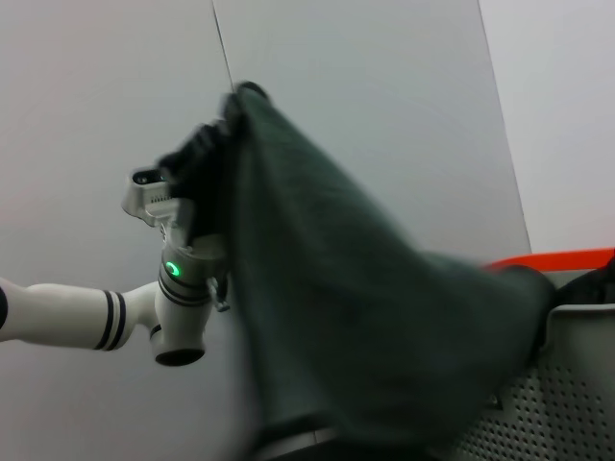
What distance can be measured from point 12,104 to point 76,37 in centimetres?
12.1

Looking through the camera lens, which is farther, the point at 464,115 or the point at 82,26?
the point at 464,115

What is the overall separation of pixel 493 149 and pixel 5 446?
2.686 ft

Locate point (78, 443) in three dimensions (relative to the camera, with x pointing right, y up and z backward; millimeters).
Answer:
(-313, -281, -781)

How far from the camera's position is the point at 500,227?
93.1cm

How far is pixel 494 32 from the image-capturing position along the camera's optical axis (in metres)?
0.92

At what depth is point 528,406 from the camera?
52.5cm

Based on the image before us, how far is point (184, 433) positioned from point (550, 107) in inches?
26.96

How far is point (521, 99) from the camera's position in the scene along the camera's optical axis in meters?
0.89

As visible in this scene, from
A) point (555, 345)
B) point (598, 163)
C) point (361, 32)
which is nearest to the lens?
point (555, 345)

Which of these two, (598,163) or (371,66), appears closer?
(598,163)

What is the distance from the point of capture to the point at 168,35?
0.81 metres

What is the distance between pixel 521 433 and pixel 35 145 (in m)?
0.67

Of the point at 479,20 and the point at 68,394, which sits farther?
the point at 479,20

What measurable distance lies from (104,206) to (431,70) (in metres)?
0.53

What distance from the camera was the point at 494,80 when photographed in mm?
936

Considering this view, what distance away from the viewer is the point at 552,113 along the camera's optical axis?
32.45 inches

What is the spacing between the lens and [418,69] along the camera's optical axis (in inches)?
35.63

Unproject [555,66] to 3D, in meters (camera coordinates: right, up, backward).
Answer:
(0.327, 0.224, -0.795)

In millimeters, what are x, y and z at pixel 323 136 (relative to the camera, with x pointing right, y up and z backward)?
(14, 142, -865)

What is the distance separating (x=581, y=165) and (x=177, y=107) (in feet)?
1.82

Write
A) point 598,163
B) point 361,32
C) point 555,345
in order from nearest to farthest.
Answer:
point 555,345
point 598,163
point 361,32

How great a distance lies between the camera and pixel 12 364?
76.6 cm
